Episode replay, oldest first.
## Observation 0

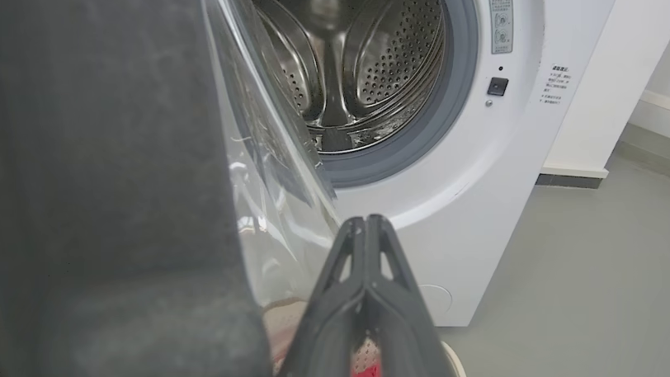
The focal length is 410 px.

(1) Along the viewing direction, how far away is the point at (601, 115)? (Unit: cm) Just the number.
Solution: 114.2
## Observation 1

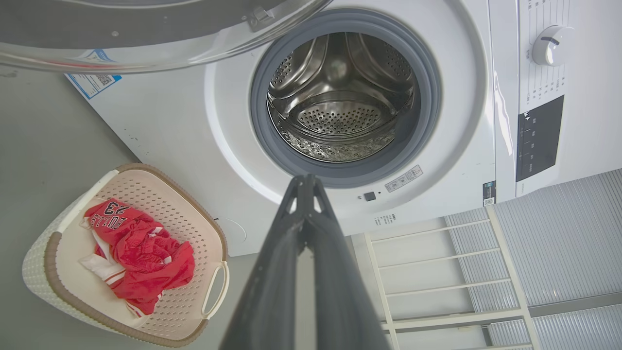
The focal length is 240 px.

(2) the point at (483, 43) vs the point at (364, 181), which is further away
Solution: point at (364, 181)
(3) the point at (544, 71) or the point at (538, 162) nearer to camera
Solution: point at (544, 71)
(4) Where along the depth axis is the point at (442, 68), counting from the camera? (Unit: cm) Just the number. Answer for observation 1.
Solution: 38.1
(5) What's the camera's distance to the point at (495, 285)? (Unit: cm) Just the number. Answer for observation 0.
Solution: 88.1
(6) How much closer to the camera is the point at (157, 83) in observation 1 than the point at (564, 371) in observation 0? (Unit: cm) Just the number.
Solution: 27.1
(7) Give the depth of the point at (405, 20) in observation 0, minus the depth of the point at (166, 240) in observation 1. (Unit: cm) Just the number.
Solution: 32.7
